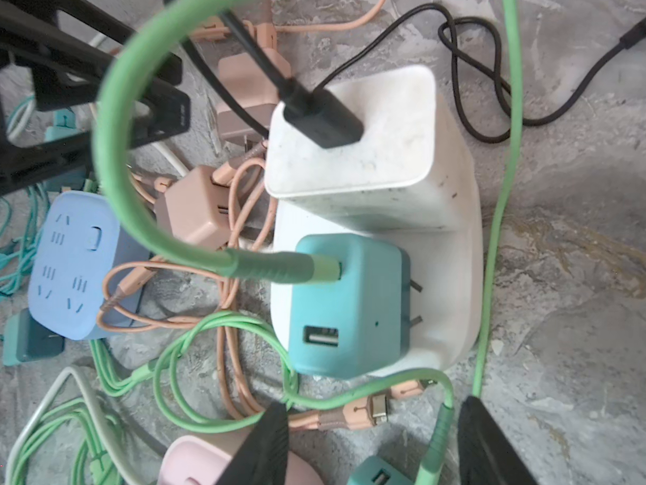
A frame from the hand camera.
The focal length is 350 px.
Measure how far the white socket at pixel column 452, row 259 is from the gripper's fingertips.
The fingertips are 6.5 centimetres from the white socket at pixel column 452, row 259.
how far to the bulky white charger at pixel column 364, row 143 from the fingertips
Estimated at 6.9 centimetres.
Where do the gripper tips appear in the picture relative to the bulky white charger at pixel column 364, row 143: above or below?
The gripper tips appear below the bulky white charger at pixel column 364, row 143 in the picture.
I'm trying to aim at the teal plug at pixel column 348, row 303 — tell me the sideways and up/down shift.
0.4 centimetres left and 2.1 centimetres up, then it's aligned.
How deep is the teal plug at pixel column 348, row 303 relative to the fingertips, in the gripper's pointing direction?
Estimated 1.9 centimetres.
